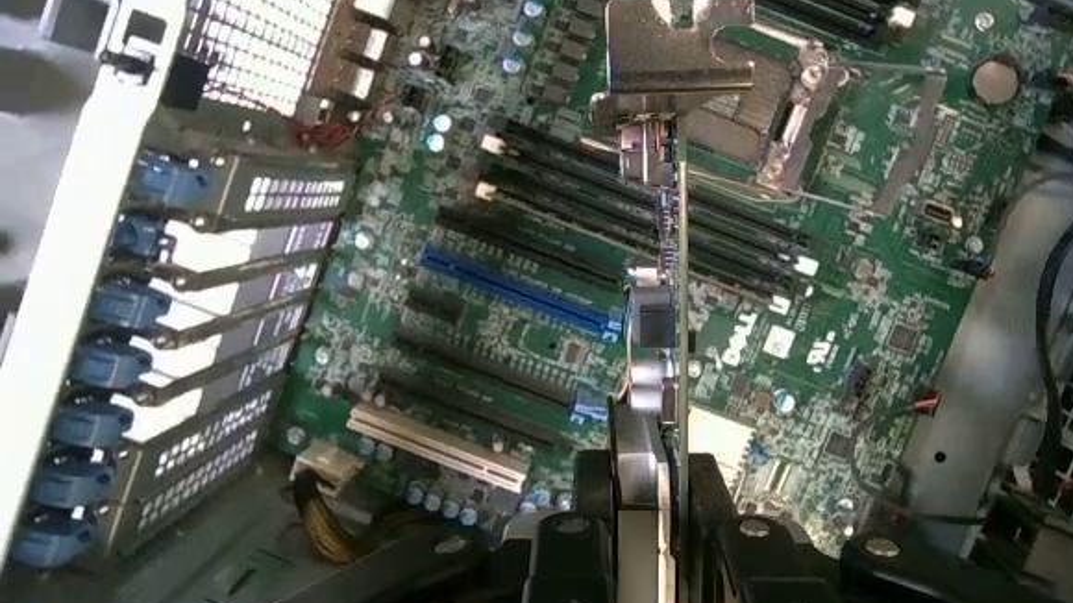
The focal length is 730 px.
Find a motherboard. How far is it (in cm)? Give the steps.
Location: (457, 365)
Endpoints: (369, 119), (955, 332)
Span in pixels = √((955 - 369)² + (332 - 119)²) = 624 px
True span ≈ 28.6 cm
Distance = focal length · true span / span in pixels = 730 · 28.6 / 624 = 33.5 cm
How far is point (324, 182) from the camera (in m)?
0.30
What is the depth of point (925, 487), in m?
0.35
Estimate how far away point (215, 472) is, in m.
0.30
